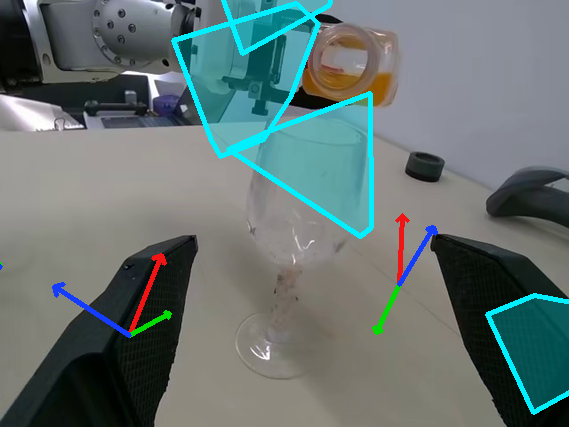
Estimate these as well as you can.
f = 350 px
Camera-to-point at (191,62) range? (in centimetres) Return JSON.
{"estimate_cm": 23.7}
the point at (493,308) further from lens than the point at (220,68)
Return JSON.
{"estimate": false}
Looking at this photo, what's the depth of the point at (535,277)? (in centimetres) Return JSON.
{"estimate_cm": 7.1}
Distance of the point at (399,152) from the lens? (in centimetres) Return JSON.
{"estimate_cm": 74.9}
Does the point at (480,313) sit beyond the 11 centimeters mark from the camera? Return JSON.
{"estimate": false}
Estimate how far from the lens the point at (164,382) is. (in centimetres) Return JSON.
{"estimate_cm": 7.6}
